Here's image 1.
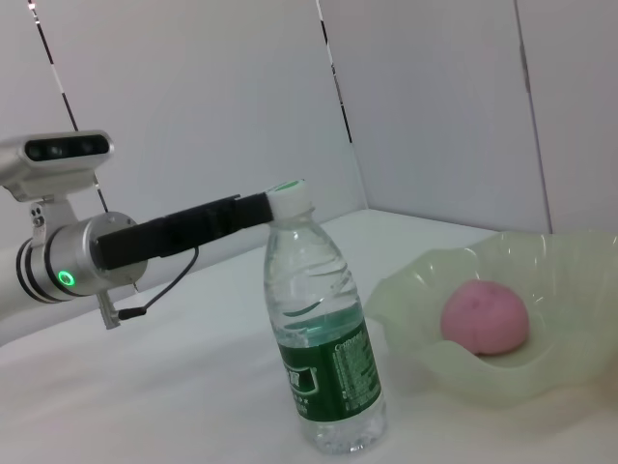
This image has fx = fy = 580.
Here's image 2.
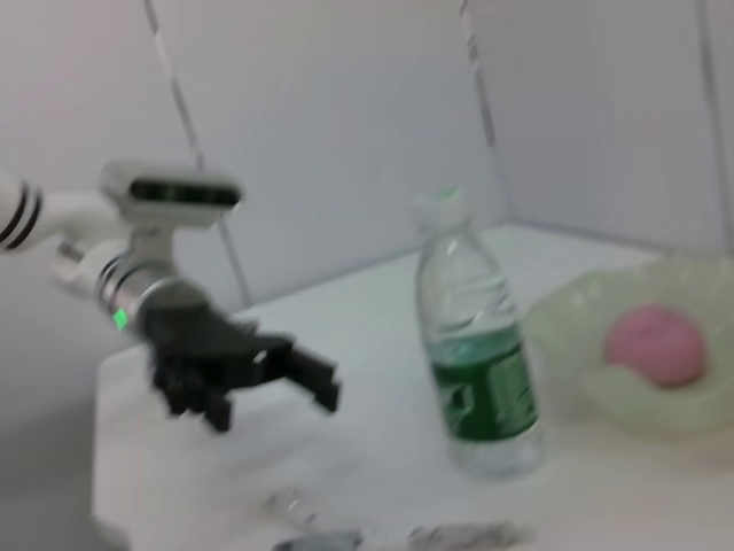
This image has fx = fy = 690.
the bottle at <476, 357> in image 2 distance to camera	40 centimetres
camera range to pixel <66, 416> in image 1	55 centimetres
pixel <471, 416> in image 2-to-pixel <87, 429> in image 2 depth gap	49 centimetres
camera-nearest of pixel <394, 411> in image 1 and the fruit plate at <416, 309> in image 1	pixel <394, 411> in image 1
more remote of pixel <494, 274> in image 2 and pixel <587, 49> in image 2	pixel <587, 49> in image 2
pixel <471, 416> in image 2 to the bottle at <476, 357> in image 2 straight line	4 centimetres
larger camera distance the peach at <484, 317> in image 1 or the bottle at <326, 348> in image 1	the peach
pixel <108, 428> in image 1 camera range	50 centimetres
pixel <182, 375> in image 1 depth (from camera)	57 centimetres
